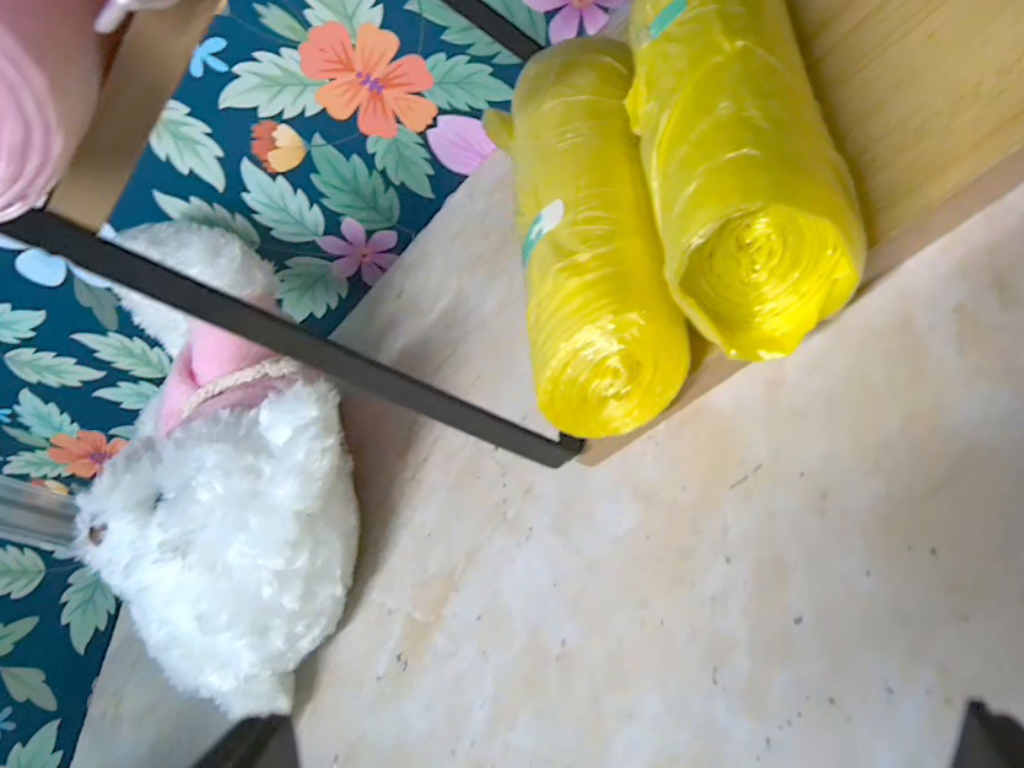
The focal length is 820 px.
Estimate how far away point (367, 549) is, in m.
0.403
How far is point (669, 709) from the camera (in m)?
0.219
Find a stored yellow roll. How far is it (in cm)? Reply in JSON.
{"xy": [607, 327], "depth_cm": 22.5}
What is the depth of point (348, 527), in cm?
37.4
